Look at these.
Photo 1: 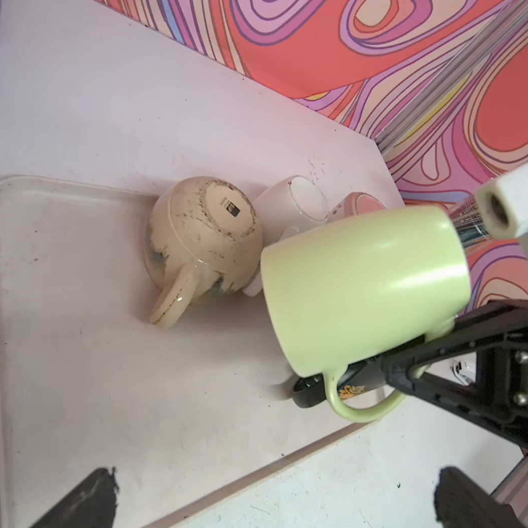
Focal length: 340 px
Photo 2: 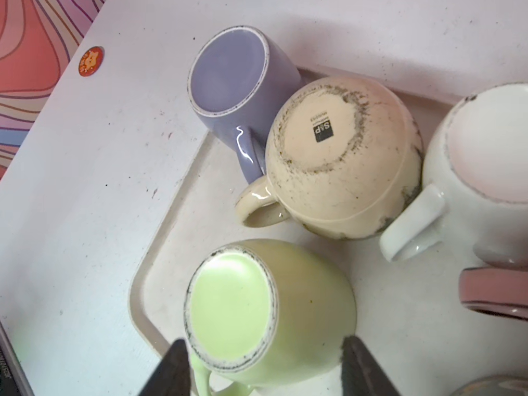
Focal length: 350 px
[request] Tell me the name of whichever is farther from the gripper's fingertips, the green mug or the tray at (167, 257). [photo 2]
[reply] The tray.
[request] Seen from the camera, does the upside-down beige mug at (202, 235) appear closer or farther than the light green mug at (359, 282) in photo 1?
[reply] Farther.
